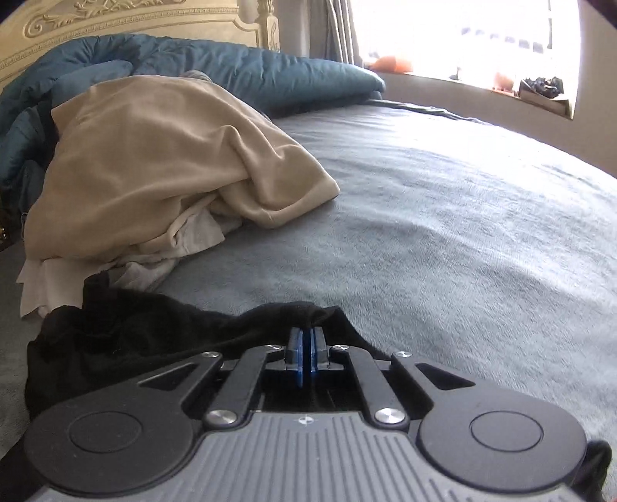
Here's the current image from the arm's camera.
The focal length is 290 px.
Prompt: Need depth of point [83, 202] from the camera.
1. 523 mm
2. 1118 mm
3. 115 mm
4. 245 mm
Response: 4. 245 mm

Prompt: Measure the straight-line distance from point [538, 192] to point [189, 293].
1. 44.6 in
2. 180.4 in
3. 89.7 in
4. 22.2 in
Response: 4. 22.2 in

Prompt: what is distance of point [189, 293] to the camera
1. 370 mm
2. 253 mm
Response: 2. 253 mm

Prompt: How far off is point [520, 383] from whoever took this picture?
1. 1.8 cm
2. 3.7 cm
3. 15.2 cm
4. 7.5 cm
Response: 3. 15.2 cm

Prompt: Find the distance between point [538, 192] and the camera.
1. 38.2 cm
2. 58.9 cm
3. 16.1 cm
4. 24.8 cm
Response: 1. 38.2 cm

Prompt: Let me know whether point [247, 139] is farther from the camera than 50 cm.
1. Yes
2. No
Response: 2. No

